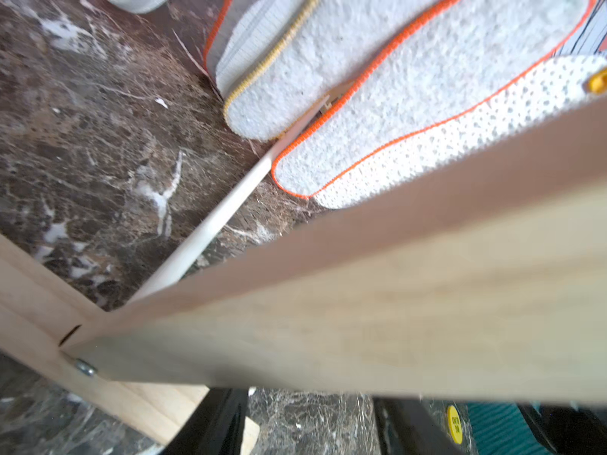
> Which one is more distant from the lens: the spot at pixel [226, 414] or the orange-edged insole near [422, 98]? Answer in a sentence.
In terms of distance to the camera, between the spot at pixel [226, 414] and the orange-edged insole near [422, 98] the larger belongs to the orange-edged insole near [422, 98].
